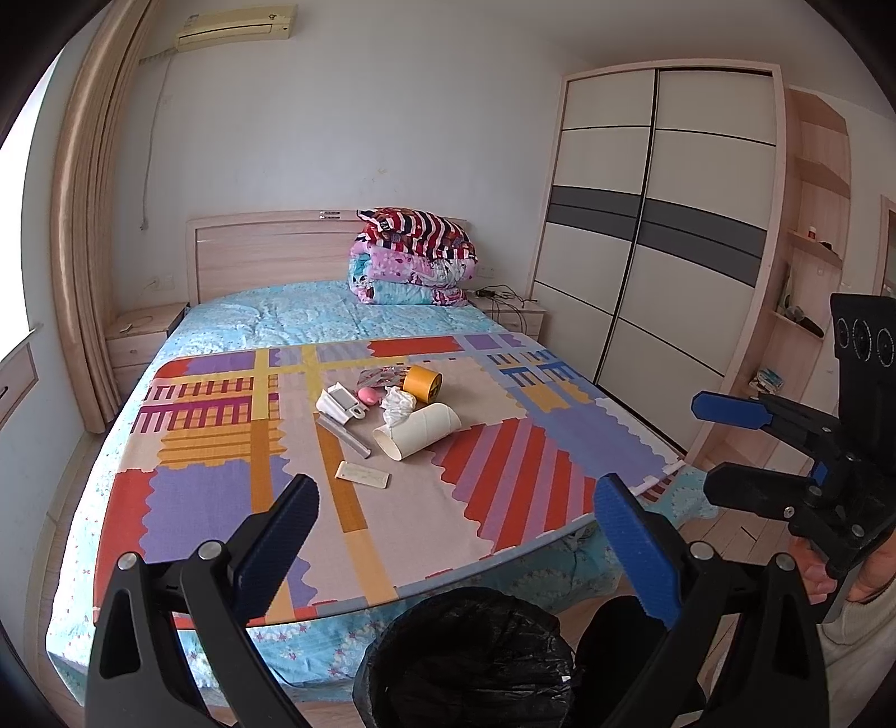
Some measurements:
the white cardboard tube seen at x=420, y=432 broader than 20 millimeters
Yes.

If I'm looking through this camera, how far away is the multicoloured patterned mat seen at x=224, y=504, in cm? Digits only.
27.8

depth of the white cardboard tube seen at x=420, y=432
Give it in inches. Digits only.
15.9

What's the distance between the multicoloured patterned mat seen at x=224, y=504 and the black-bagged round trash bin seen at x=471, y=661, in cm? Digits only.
39.1

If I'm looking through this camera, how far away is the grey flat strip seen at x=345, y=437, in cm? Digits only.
40.3

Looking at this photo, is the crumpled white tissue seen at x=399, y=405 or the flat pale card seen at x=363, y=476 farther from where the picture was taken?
crumpled white tissue

